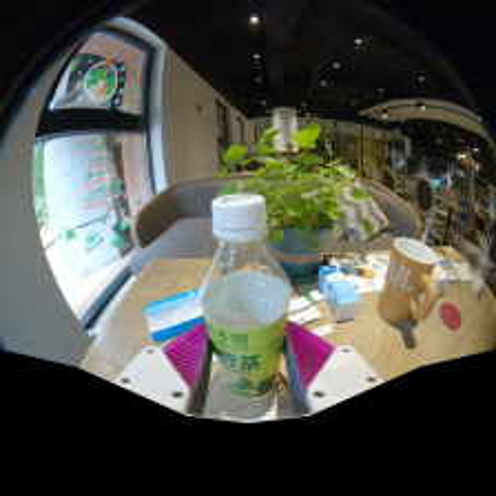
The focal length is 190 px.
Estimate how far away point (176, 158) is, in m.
1.626
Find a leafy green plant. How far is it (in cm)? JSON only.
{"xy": [304, 195], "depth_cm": 29.9}
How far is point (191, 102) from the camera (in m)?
1.773
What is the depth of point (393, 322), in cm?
24.3
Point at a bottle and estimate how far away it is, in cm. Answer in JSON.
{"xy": [244, 293], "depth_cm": 9.4}
